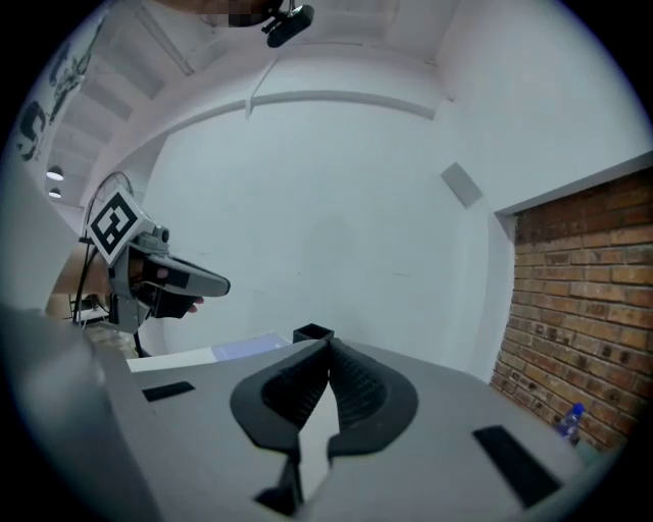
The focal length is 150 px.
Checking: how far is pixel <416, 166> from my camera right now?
750 mm

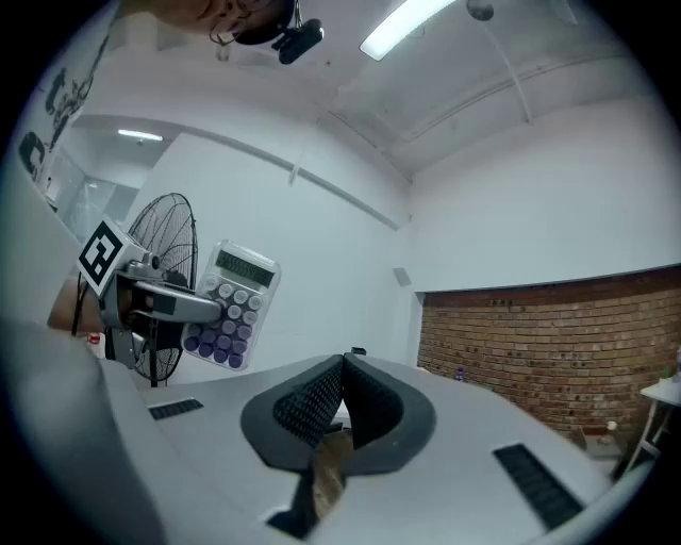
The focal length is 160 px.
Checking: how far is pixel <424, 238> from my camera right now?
1849 mm

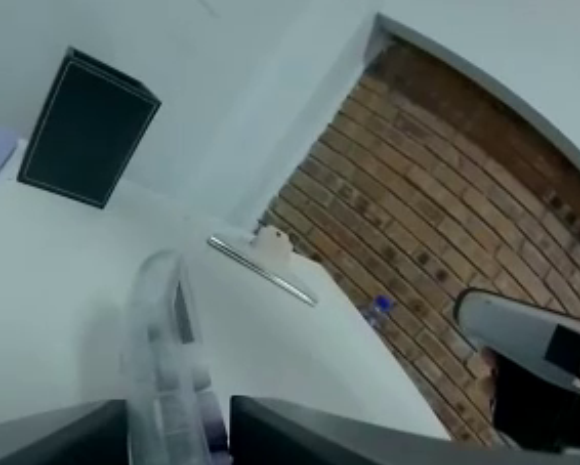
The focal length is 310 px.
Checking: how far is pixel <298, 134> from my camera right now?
1100 mm

